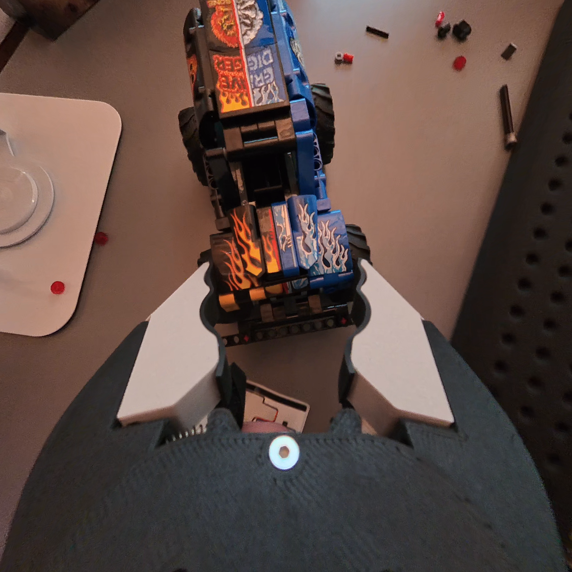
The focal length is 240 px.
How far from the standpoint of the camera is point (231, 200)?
130mm

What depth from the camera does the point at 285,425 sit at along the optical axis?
0.612 feet

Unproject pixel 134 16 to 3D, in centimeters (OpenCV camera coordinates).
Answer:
(-15.9, -28.4, 25.3)

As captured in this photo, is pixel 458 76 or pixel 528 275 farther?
pixel 458 76

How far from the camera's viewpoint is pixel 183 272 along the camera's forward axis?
0.210 m

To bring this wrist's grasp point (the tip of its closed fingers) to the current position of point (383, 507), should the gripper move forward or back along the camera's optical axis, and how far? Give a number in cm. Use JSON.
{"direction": "back", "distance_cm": 11.0}

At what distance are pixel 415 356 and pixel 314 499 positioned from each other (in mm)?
50

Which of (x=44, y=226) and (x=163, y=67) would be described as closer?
(x=44, y=226)

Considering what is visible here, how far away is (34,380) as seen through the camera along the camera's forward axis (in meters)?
0.199

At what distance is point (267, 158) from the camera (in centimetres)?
13.1

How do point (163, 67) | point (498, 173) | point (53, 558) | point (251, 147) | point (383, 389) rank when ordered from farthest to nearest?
point (163, 67)
point (498, 173)
point (251, 147)
point (383, 389)
point (53, 558)

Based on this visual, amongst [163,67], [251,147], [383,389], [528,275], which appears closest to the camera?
[383,389]

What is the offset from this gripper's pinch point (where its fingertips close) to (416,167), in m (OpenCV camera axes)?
(0.117, -0.092, 0.065)

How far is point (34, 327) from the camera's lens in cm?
20.3

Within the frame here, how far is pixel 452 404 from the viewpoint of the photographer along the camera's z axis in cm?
6.2

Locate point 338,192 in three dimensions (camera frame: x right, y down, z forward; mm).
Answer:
(47, -84, 216)

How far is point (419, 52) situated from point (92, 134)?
0.327m

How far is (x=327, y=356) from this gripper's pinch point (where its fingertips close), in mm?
91

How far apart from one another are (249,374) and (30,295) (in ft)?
0.660

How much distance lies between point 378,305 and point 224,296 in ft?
0.247

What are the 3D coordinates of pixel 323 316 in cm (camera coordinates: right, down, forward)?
(2.3, 1.9, 15.0)

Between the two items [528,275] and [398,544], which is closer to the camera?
[398,544]

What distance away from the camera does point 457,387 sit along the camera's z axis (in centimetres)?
6.6

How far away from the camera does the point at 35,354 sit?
0.203 m

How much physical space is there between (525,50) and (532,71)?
2.4 centimetres

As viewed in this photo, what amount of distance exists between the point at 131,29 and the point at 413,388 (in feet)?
1.312

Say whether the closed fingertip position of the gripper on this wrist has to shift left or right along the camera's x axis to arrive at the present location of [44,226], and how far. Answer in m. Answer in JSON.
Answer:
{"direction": "left", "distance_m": 0.218}
